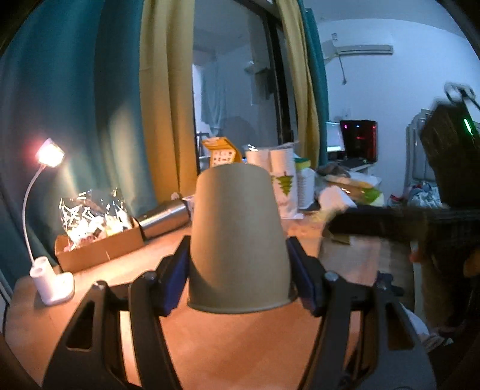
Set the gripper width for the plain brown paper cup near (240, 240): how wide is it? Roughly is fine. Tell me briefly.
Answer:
The plain brown paper cup near (240, 240) measures 5 centimetres across.
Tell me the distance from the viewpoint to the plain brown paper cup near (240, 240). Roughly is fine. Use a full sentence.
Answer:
The z-distance from the camera to the plain brown paper cup near (240, 240) is 9 centimetres.
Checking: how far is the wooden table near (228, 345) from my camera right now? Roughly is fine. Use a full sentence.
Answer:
The z-distance from the camera to the wooden table near (228, 345) is 19 centimetres.
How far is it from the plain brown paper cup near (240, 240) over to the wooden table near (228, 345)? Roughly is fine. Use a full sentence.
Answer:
The Euclidean distance from the plain brown paper cup near (240, 240) to the wooden table near (228, 345) measures 21 centimetres.
